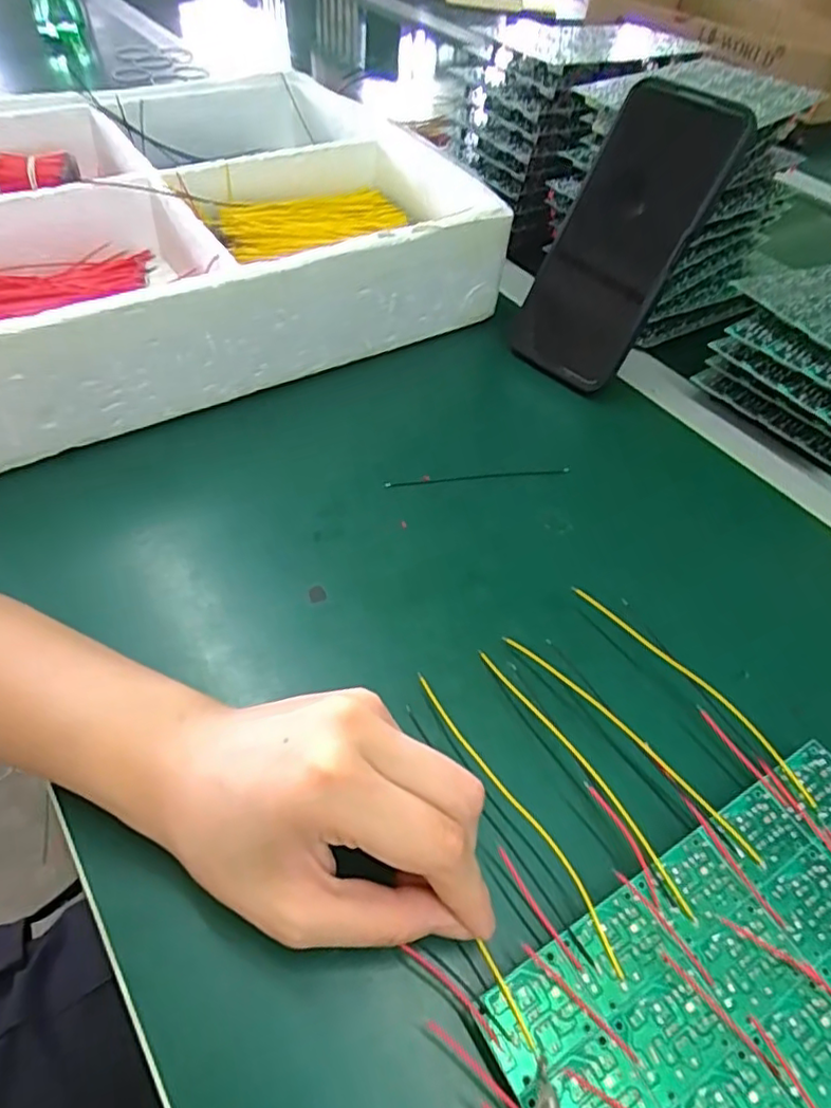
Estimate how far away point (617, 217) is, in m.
0.392
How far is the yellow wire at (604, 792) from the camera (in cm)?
25.8
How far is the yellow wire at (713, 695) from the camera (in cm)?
27.6
